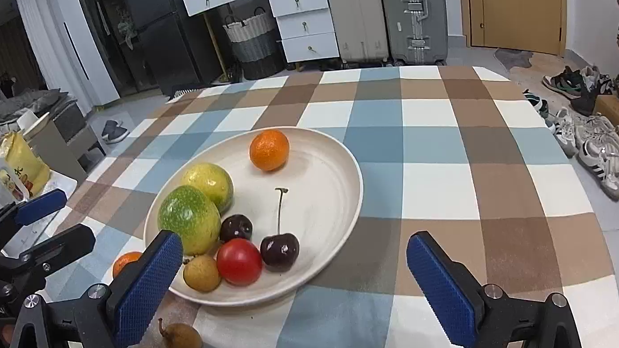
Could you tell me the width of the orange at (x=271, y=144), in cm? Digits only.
4.0
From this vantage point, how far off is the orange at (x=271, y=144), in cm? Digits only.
25.4
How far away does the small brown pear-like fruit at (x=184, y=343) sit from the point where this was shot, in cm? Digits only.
13.2
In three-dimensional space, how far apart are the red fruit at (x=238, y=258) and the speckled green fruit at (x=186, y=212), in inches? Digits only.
1.9
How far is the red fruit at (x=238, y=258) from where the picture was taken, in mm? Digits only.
168
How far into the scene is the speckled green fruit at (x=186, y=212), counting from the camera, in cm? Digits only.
17.4
